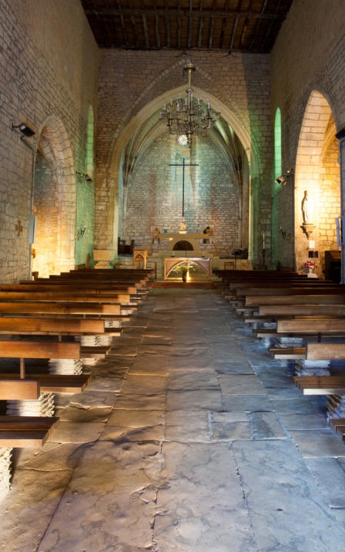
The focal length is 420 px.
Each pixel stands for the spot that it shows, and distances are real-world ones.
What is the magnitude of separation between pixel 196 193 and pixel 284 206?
9833 millimetres

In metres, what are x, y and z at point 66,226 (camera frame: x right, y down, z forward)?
(-2.62, -1.24, 10.36)

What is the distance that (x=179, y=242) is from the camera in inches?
664

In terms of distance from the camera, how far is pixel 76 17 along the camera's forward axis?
10.1 metres

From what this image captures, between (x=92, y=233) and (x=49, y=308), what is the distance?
869 centimetres

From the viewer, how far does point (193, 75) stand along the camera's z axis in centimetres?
1273

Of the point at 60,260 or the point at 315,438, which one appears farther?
the point at 60,260

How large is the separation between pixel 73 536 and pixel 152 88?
1323 cm

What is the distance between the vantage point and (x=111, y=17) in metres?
11.2

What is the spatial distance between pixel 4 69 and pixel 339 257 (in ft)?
26.9

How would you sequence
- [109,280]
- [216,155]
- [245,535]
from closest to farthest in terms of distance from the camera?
[245,535] < [109,280] < [216,155]

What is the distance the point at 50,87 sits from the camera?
8.44 metres

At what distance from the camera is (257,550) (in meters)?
1.60

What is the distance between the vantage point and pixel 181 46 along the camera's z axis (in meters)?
12.5

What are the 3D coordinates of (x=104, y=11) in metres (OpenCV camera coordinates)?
(-1.83, -7.12, 10.79)

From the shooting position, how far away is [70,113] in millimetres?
9998

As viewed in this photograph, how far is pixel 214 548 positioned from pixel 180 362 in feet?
8.10

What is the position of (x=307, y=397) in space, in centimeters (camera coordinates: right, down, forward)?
(101, 90, 315)

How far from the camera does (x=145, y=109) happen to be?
13.1m

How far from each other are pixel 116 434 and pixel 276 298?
8.76 ft

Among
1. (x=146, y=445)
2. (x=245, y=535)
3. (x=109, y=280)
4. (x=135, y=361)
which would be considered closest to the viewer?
(x=245, y=535)

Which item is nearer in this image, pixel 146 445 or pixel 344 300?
pixel 146 445
